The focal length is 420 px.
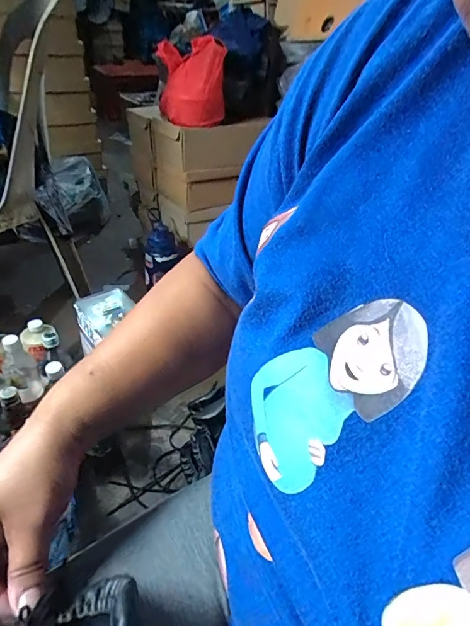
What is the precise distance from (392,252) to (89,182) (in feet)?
5.271

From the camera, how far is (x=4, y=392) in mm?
729

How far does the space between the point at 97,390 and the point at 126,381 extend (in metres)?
0.022

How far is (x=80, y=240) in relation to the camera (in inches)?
60.40

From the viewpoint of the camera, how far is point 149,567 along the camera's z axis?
0.292 metres

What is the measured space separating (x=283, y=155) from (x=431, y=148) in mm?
88

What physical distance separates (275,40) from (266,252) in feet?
3.896

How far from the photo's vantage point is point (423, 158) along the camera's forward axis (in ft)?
0.557

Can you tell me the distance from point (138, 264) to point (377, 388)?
139.6 centimetres

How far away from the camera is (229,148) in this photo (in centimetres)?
110.8

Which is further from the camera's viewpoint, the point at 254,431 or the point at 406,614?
the point at 254,431

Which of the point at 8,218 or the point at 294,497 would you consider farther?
the point at 8,218

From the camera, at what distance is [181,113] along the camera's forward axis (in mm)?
991

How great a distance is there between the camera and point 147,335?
1.097ft

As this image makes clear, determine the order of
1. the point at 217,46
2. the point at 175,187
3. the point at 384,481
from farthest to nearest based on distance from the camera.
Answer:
1. the point at 175,187
2. the point at 217,46
3. the point at 384,481

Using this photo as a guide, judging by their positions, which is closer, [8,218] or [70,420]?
[70,420]

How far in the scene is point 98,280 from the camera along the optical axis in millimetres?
1570

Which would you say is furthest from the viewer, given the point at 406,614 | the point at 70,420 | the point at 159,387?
the point at 159,387

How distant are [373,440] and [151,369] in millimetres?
209

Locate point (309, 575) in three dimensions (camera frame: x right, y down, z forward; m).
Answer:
(0.029, 0.102, 0.163)

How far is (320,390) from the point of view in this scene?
6.73 inches

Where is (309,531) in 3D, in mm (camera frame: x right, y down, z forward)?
(29, 84, 160)

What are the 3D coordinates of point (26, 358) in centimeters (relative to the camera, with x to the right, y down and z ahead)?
(-43.6, 9.4, 88.0)
